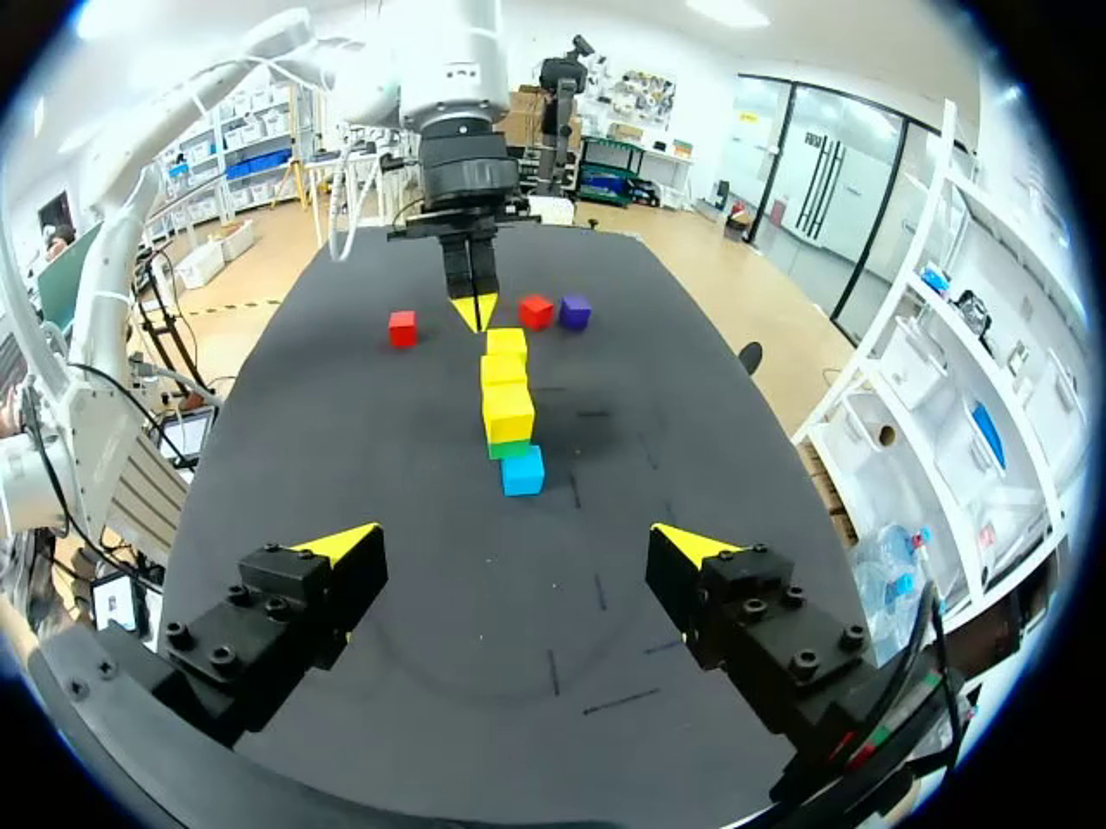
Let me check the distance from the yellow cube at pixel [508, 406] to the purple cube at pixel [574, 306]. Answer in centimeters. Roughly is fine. Approximately 25 cm.
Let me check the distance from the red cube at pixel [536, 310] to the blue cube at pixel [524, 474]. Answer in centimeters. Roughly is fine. Approximately 23 cm.
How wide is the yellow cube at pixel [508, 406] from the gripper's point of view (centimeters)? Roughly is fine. Approximately 3 cm.
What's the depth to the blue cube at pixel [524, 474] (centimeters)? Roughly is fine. Approximately 28 cm.
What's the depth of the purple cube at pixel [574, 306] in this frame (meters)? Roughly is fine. Approximately 0.45 m.
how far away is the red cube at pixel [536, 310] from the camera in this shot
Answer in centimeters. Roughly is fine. Approximately 44 cm.
